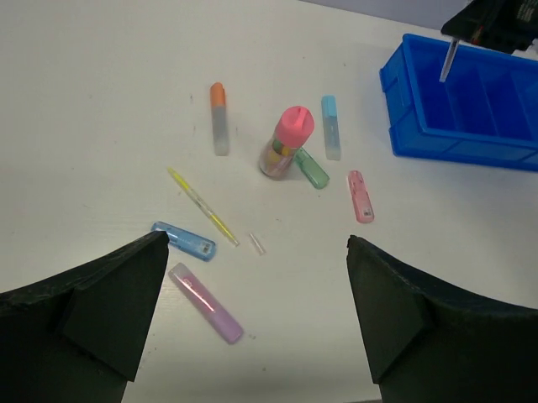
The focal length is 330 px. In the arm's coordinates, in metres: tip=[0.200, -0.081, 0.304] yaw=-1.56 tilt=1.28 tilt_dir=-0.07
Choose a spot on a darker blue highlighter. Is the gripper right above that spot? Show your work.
Darker blue highlighter: at (183, 240)
Going straight down, the gripper lands at: (201, 301)
Gap right in the image ≈ -0.029 m
Gap up in the image ≈ 0.074 m
Image right, in the arm's axes = (cos(yaw), sin(yaw)) = (cos(-1.56), sin(-1.56)) = (0.011, -1.000)
Image up, in the arm's axes = (-sin(yaw), cos(yaw)) = (1.000, 0.011)
Move = gap right × image right + gap up × image up = -0.029 × (0.011, -1.000) + 0.074 × (1.000, 0.011) = (0.074, 0.030) m
New position = tip + move = (0.200, -0.081) + (0.074, 0.030) = (0.274, -0.051) m
Length of the move = √(0.074² + 0.030²) = 0.080 m
Lined up (within 0.02 m)? 0.080 ≥ 0.02, so no
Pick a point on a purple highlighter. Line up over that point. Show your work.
Purple highlighter: at (206, 291)
Going straight down, the gripper lands at: (201, 301)
Gap right in the image ≈ 0.005 m
Gap up in the image ≈ 0.012 m
Image right, in the arm's axes = (cos(yaw), sin(yaw)) = (cos(-1.56), sin(-1.56)) = (0.011, -1.000)
Image up, in the arm's axes = (-sin(yaw), cos(yaw)) = (1.000, 0.011)
Move = gap right × image right + gap up × image up = 0.005 × (0.011, -1.000) + 0.012 × (1.000, 0.011) = (0.012, -0.005) m
New position = tip + move = (0.200, -0.081) + (0.012, -0.005) = (0.212, -0.086) m
Length of the move = √(0.012² + (-0.005)²) = 0.013 m
Lined up to begin with (within 0.02 m)? 0.013 < 0.02, so yes
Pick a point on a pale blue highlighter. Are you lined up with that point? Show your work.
Pale blue highlighter: at (330, 138)
Going straight down, the gripper lands at: (201, 301)
Gap right in the image ≈ 0.184 m
Gap up in the image ≈ 0.261 m
Image right, in the arm's axes = (cos(yaw), sin(yaw)) = (cos(-1.56), sin(-1.56)) = (0.011, -1.000)
Image up, in the arm's axes = (-sin(yaw), cos(yaw)) = (1.000, 0.011)
Move = gap right × image right + gap up × image up = 0.184 × (0.011, -1.000) + 0.261 × (1.000, 0.011) = (0.263, -0.181) m
New position = tip + move = (0.200, -0.081) + (0.263, -0.181) = (0.463, -0.262) m
Length of the move = √(0.263² + (-0.181)²) = 0.319 m
Lined up (within 0.02 m)? 0.319 ≥ 0.02, so no
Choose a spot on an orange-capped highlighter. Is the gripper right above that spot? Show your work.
Orange-capped highlighter: at (219, 119)
Going straight down, the gripper lands at: (201, 301)
Gap right in the image ≈ 0.004 m
Gap up in the image ≈ 0.261 m
Image right, in the arm's axes = (cos(yaw), sin(yaw)) = (cos(-1.56), sin(-1.56)) = (0.011, -1.000)
Image up, in the arm's axes = (-sin(yaw), cos(yaw)) = (1.000, 0.011)
Move = gap right × image right + gap up × image up = 0.004 × (0.011, -1.000) + 0.261 × (1.000, 0.011) = (0.261, -0.001) m
New position = tip + move = (0.200, -0.081) + (0.261, -0.001) = (0.461, -0.082) m
Length of the move = √(0.261² + (-0.001)²) = 0.261 m
Lined up (within 0.02 m)? 0.261 ≥ 0.02, so no
